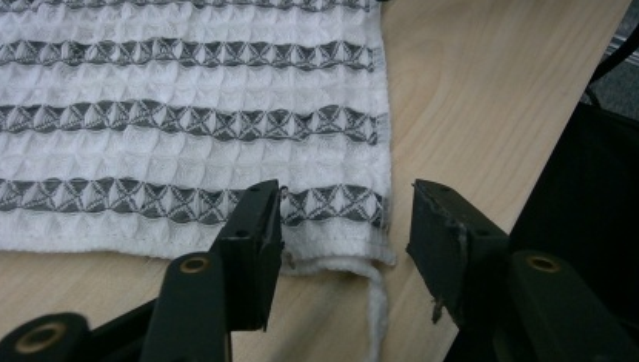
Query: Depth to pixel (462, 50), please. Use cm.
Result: Roughly 14.3cm
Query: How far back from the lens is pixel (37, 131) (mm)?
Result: Roughly 132mm
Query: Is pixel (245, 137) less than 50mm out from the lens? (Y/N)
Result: N
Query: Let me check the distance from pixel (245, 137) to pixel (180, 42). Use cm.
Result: Roughly 6.0cm
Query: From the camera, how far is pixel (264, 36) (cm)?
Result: Roughly 14.7cm
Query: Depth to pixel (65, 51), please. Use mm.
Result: Roughly 148mm
